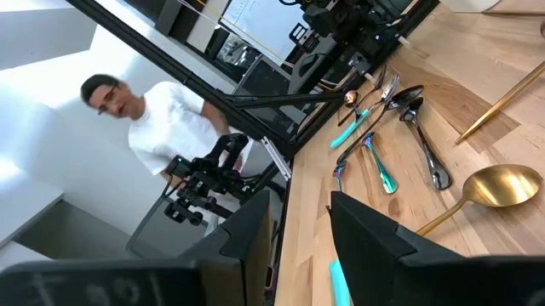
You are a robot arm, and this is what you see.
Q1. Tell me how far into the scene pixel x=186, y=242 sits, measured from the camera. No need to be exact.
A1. around 175 centimeters

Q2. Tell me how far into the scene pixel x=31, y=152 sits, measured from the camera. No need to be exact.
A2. around 266 centimeters

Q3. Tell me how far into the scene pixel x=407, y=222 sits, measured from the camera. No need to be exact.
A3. around 31 centimeters

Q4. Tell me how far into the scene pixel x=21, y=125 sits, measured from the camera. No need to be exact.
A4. around 259 centimeters

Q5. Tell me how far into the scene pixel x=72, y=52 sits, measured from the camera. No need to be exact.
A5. around 294 centimeters

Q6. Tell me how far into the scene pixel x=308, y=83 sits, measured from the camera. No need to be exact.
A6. around 114 centimeters

